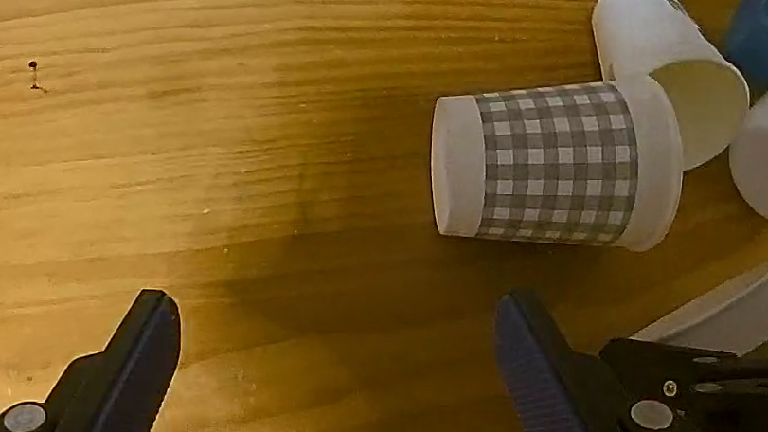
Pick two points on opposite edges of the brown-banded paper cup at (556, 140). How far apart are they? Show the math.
Actual size ~ 5.5 cm
Opposite edges: (556, 86), (556, 242)
Apparent size = 242 - 86 = 156 px
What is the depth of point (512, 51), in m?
0.293
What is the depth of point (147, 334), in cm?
9.7
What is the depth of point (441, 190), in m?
0.199
